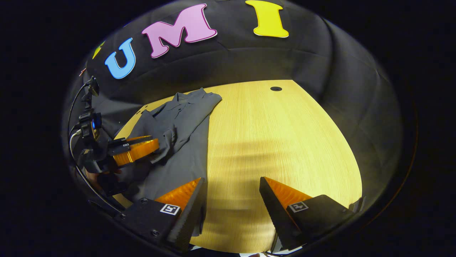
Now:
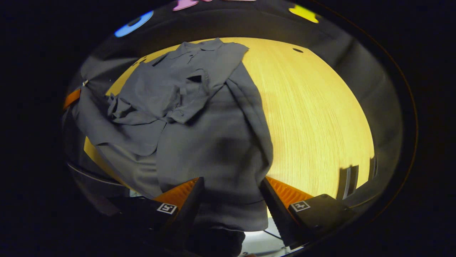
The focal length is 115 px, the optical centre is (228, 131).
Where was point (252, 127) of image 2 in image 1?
hidden
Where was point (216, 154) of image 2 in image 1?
hidden
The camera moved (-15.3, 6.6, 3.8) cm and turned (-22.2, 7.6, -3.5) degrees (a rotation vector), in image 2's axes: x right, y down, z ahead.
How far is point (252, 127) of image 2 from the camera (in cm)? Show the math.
Same point in image 1: hidden, so can't triangulate
Estimated depth ≈ 16.3 cm
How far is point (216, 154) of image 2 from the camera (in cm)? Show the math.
Same point in image 1: hidden, so can't triangulate
Estimated depth ≈ 15.2 cm
